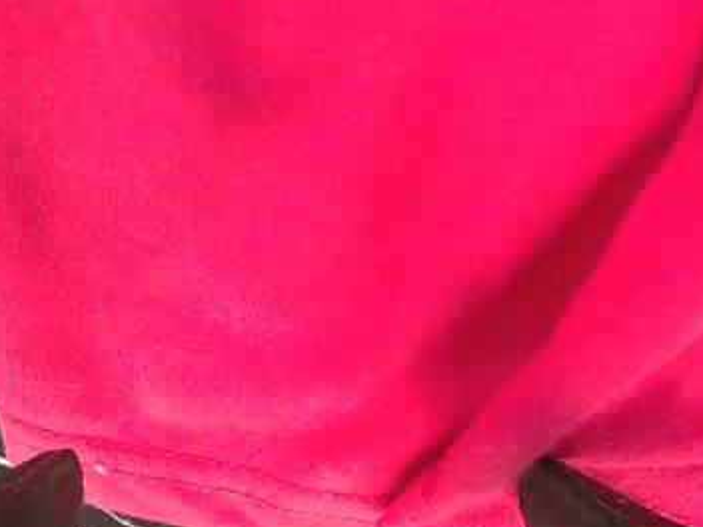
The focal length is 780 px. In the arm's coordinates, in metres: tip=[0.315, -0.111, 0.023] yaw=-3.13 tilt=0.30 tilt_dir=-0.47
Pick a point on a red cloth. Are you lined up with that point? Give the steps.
Red cloth: at (364, 200)
Going straight down, the gripper lands at: (307, 461)
Offset right in the image ≈ 0.008 m
Offset up in the image ≈ 0.057 m
Image right, in the arm's axes = (cos(yaw), sin(yaw)) = (cos(-3.13), sin(-3.13)) = (-1.000, -0.012)
Image up, in the arm's axes = (-sin(yaw), cos(yaw)) = (0.012, -1.000)
Move = offset right · image right + offset up · image up = 0.008 · (-1.000, -0.012) + 0.057 · (0.012, -1.000) = (-0.007, -0.057) m
New position = tip + move = (0.315, -0.111) + (-0.007, -0.057) = (0.308, -0.168) m
Distance to move = √((-0.007)² + (-0.057)²) = 0.057 m
Lined up (within 0.02 m)? 0.057 ≥ 0.02, so no
